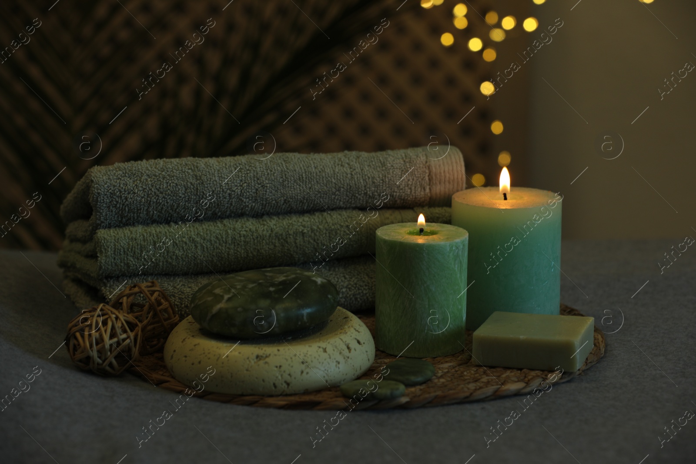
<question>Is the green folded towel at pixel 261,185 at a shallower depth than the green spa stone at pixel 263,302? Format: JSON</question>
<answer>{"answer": false}</answer>
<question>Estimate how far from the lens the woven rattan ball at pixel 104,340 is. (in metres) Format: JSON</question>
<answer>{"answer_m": 0.653}</answer>
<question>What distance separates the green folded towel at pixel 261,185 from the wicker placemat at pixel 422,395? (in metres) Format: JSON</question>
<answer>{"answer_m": 0.227}</answer>
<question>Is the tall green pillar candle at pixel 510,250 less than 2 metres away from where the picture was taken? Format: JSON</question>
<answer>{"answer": true}</answer>
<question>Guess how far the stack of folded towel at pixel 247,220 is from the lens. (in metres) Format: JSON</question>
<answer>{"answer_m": 0.764}</answer>
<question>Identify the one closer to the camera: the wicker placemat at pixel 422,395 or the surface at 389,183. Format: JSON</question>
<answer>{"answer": "wicker placemat at pixel 422,395"}</answer>
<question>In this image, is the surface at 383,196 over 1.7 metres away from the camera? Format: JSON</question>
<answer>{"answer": false}</answer>
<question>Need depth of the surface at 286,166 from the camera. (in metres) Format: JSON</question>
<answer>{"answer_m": 0.765}</answer>
